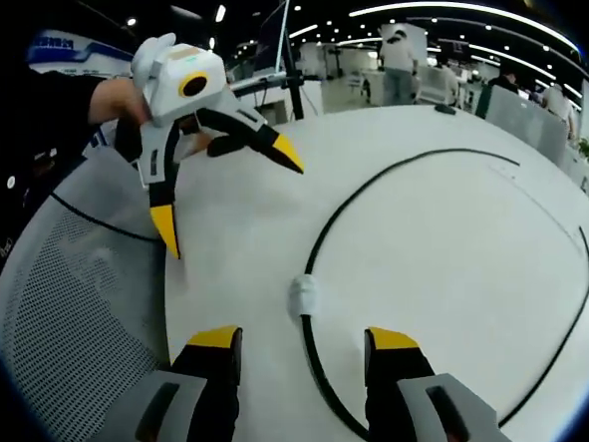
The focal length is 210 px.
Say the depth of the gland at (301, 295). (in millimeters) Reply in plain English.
The gland at (301, 295) lies at roughly 157 mm from the camera.
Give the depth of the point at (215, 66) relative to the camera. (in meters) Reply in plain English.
From where the picture was taken, the point at (215, 66) is about 0.130 m away.
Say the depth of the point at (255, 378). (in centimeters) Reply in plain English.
The range from the camera to the point at (255, 378) is 11.6 cm.
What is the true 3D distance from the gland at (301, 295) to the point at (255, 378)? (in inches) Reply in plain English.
The 3D distance between the gland at (301, 295) and the point at (255, 378) comes to 2.9 in.
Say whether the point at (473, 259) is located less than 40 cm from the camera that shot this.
yes
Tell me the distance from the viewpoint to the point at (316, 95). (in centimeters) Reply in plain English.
Along the camera's viewing axis, the point at (316, 95) is 174.6 cm out.
